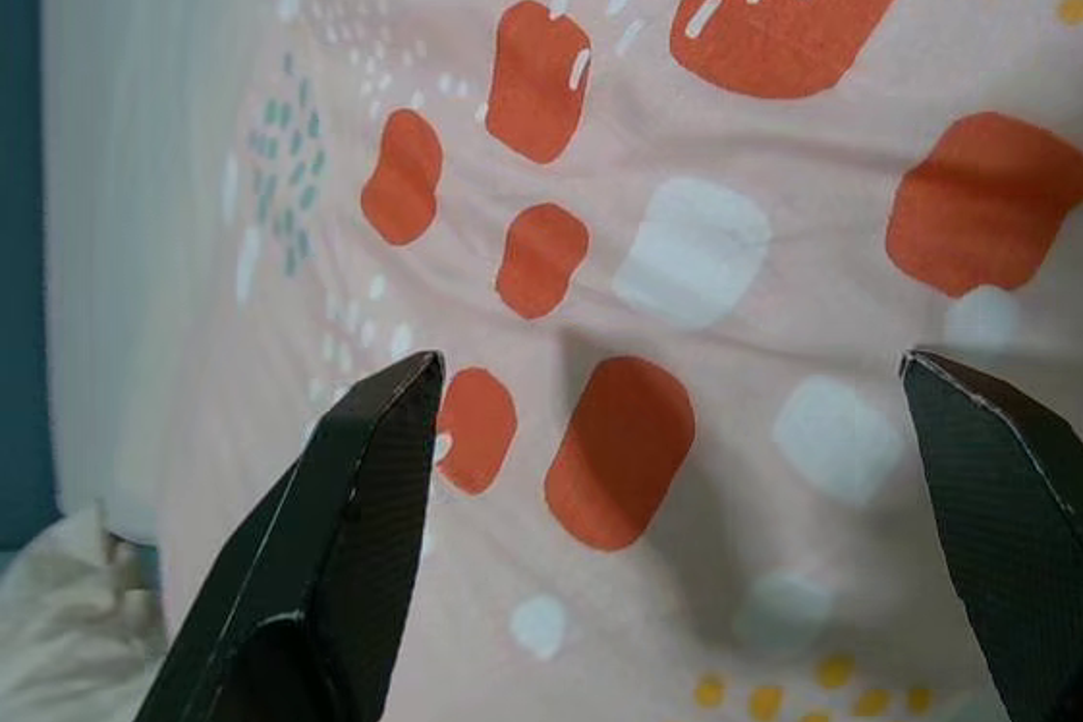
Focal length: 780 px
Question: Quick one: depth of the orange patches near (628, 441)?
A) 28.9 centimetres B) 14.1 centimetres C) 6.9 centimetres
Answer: B) 14.1 centimetres

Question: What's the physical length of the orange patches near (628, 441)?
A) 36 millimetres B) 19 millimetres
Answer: A) 36 millimetres

